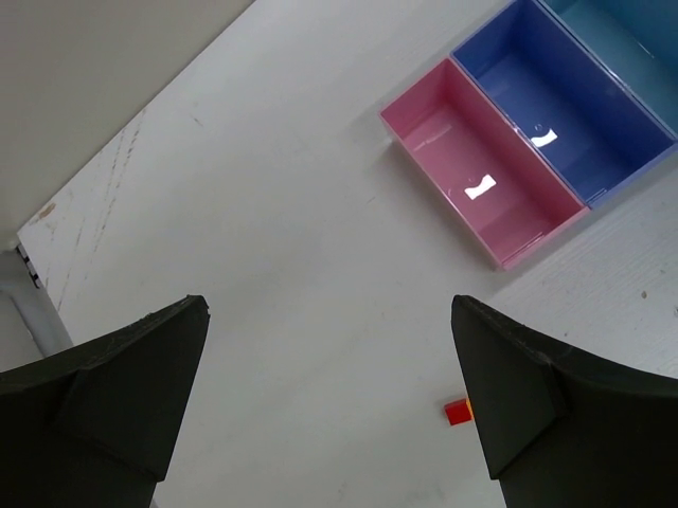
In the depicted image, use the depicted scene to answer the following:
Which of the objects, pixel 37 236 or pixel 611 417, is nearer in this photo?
pixel 611 417

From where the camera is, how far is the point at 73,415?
78mm

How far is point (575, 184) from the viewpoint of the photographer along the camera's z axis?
14.34 inches

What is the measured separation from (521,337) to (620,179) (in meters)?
0.334

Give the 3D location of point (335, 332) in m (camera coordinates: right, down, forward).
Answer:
(-0.007, 0.073, 0.417)

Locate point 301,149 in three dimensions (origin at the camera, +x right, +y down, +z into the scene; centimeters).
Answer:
(-4.3, -11.7, 44.1)

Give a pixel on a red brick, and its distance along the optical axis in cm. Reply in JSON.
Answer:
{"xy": [457, 412], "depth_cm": 36.7}

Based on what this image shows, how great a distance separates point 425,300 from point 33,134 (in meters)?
0.456

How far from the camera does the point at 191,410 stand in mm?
456

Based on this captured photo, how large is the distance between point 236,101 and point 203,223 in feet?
0.472

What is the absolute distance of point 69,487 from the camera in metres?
0.078

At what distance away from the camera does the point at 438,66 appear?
33.5cm

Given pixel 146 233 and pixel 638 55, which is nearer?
pixel 638 55

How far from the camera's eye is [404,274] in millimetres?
403

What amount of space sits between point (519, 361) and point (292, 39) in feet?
1.500

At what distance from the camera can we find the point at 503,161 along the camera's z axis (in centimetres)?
38.1

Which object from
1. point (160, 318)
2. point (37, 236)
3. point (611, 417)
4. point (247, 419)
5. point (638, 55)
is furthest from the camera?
point (37, 236)

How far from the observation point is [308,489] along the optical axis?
41.3 centimetres
